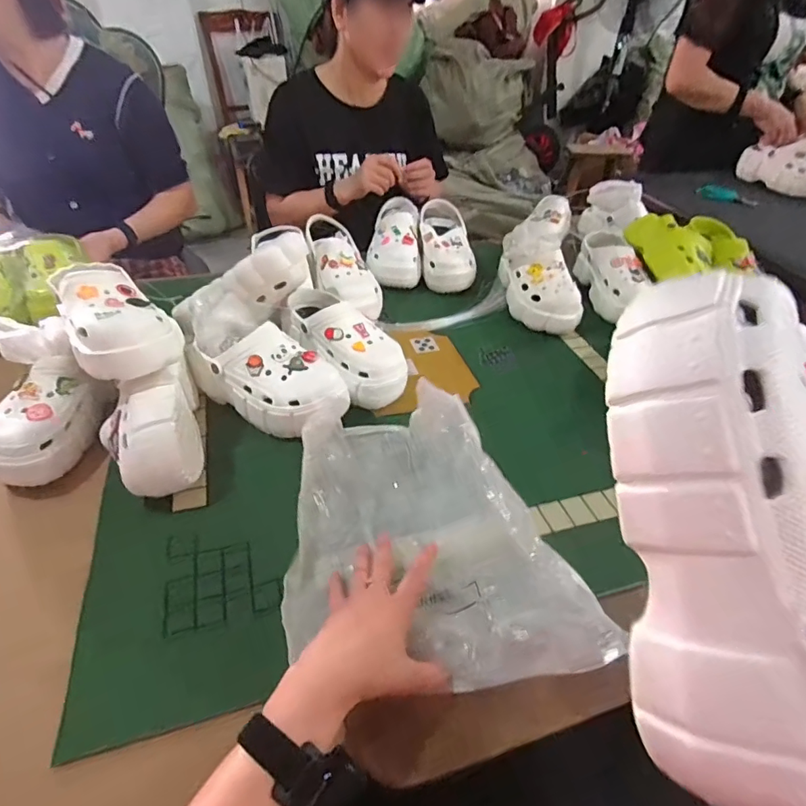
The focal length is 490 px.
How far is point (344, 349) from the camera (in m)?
0.695
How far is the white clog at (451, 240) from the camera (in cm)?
105.3
